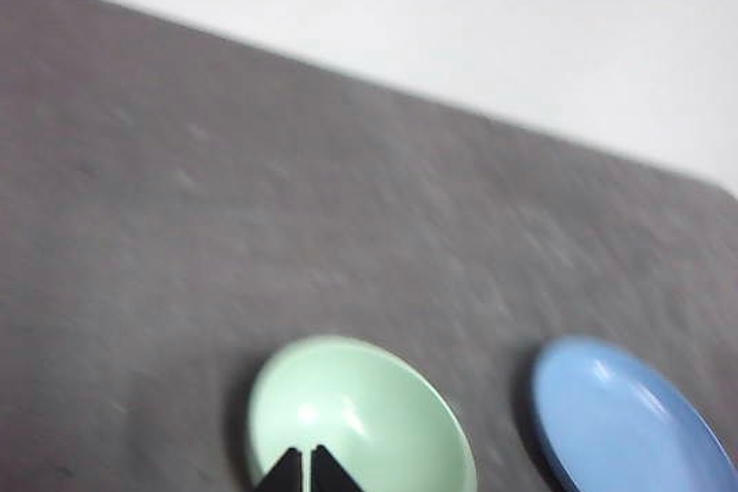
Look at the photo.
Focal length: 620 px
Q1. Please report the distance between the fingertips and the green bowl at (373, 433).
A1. About 11.3 in

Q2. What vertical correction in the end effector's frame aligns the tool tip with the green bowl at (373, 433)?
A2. Down: 5.6 in

